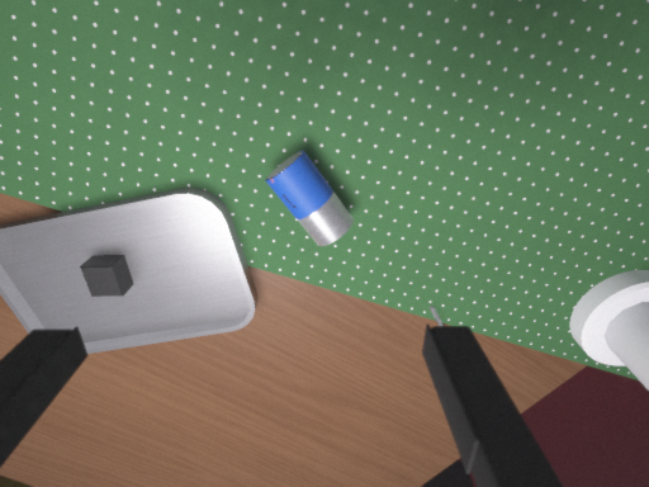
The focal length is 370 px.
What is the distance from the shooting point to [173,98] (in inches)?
9.76

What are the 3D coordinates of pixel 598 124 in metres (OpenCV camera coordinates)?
(0.188, -0.081, 0.252)

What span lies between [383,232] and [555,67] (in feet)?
0.512

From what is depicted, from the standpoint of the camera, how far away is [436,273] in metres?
0.308

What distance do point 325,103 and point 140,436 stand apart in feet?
1.343

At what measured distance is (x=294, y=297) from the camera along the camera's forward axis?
1.062 ft

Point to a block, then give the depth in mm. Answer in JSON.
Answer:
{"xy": [107, 275], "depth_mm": 287}

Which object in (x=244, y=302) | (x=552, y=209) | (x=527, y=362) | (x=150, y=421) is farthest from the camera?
(x=150, y=421)

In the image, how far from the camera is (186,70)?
240 millimetres

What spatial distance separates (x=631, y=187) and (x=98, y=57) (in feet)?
1.256

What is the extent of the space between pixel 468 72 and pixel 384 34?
60 mm

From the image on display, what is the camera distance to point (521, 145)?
0.849 ft

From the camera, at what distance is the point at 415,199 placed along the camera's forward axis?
10.96 inches

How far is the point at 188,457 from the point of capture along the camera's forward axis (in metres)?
0.428

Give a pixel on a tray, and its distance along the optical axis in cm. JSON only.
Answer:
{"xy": [161, 261], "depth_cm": 30.2}

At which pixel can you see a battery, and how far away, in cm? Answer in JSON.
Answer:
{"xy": [311, 199], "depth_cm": 24.5}

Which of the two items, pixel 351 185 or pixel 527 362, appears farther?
pixel 527 362

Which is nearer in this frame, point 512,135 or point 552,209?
point 512,135

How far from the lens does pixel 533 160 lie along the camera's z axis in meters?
0.264

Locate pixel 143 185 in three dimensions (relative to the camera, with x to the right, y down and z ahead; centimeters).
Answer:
(-13.6, -4.3, 27.6)
